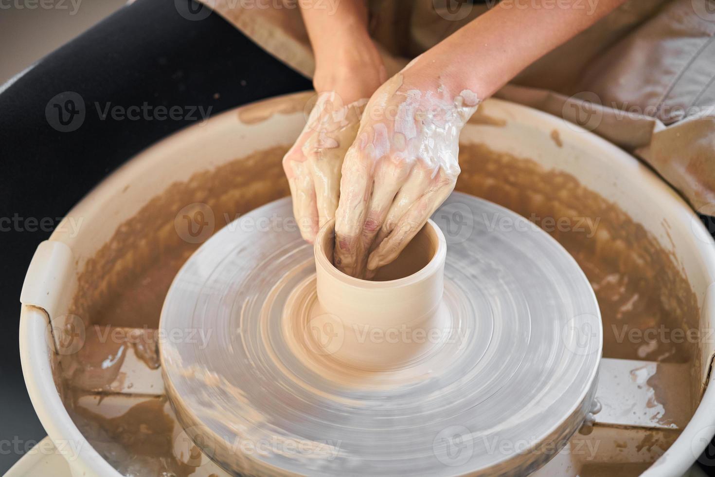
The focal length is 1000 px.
<question>camera to the clay cylinder distance pls
Tell me briefly.</question>
<answer>That's 65.0 cm.</answer>
<question>What's the depth of point (349, 29) in this frame? Tell me briefly.</question>
<answer>80.5 cm, roughly.</answer>
<question>How far is point (686, 235) from the clay cylinder at pixel (384, 303)? Tell me briefly.</question>
<answer>24.8 cm</answer>
<question>Tell me how far into the scene point (529, 333) sits, measured from the camera. Tell me briefly.</question>
<answer>70.4 cm, roughly.</answer>
